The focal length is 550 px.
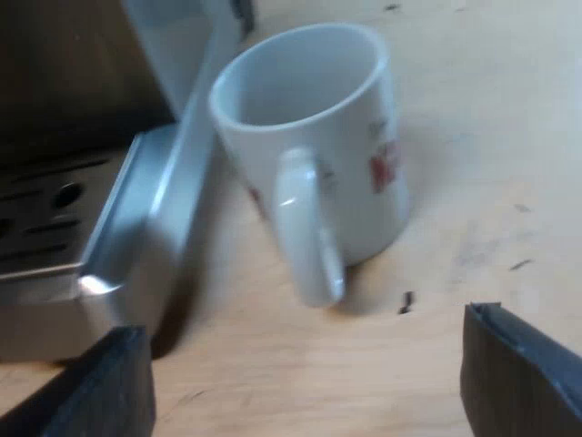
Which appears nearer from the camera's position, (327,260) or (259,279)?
(327,260)

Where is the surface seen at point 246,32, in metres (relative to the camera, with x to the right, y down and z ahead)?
(-0.046, -0.175, 0.497)

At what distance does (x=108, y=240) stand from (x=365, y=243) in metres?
0.126

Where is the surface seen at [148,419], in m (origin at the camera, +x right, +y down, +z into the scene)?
(-0.029, 0.037, 0.109)

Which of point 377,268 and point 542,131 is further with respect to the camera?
point 542,131

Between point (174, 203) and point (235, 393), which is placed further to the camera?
point (174, 203)

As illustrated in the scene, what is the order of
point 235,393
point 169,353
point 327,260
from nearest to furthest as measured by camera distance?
point 327,260
point 235,393
point 169,353

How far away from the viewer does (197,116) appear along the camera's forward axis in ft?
1.153

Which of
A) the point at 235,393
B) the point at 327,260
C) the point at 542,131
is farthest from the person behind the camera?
the point at 542,131

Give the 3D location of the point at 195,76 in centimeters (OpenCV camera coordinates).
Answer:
(-6.8, -10.0, 36.7)

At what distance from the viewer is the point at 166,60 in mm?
330

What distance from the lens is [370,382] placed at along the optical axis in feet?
0.802

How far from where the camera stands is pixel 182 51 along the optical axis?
35.4 centimetres

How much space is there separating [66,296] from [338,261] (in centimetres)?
12.6

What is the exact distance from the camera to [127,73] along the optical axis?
12.46 inches

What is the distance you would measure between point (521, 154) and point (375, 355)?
14.8 centimetres

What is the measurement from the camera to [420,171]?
32.7 centimetres

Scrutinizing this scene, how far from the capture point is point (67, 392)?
0.082m

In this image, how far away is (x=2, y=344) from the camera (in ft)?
0.937

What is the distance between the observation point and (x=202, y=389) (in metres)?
0.265

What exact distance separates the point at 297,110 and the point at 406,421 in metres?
0.167

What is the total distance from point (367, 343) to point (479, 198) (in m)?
0.104

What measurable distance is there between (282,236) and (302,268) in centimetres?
1.6
